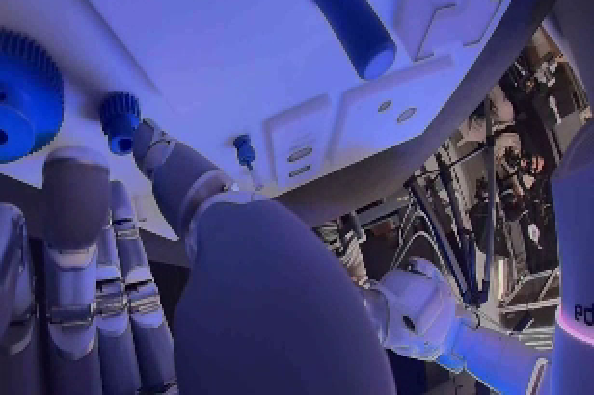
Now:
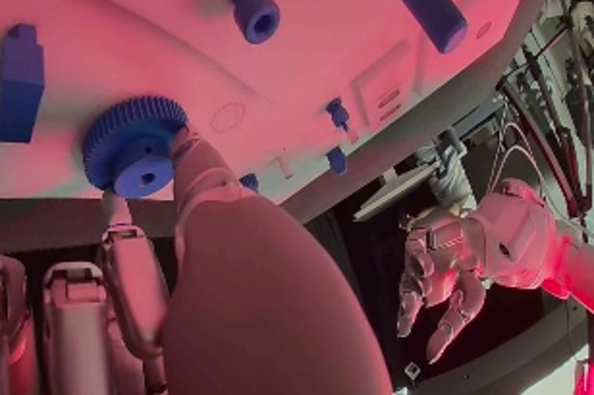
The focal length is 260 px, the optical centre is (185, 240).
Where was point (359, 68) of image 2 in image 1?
[273, 106]
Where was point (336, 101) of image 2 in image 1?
[244, 137]
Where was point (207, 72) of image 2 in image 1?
[92, 31]
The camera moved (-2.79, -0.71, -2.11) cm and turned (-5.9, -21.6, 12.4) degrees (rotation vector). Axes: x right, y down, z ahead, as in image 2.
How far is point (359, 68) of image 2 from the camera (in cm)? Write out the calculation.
In image 1: (273, 106)
Lens distortion: too large to triangulate
Depth ≈ 14.3 cm
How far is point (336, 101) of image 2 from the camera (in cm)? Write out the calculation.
In image 1: (244, 137)
Lens distortion: too large to triangulate
Depth ≈ 16.8 cm
